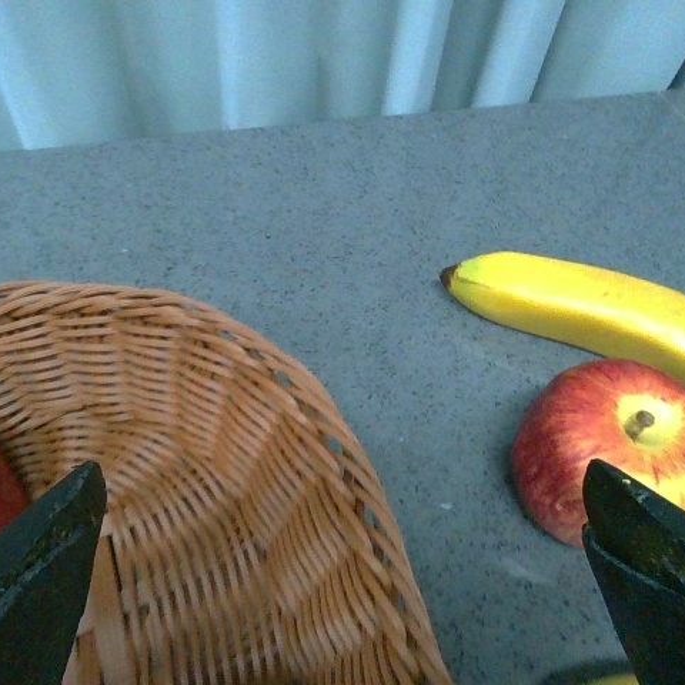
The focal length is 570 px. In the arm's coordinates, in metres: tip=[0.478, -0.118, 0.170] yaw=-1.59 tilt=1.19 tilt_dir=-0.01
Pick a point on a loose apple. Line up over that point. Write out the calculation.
Loose apple: pixel (620, 450)
Where the gripper would land: (304, 624)
Offset right in the image ≈ 0.110 m
Offset up in the image ≈ 0.050 m
Image right, in the arm's axes = (cos(yaw), sin(yaw)) = (cos(-1.59), sin(-1.59)) = (-0.019, -1.000)
Image up, in the arm's axes = (-sin(yaw), cos(yaw)) = (1.000, -0.019)
Move = offset right × image right + offset up × image up = 0.110 × (-0.019, -1.000) + 0.050 × (1.000, -0.019) = (0.048, -0.111) m
Goal = tip + move = (0.478, -0.118) + (0.048, -0.111) = (0.526, -0.229) m
Length of the move = √(0.048² + (-0.111)²) = 0.121 m
Lined up to begin with (within 0.02 m)? 0.121 ≥ 0.02, so no
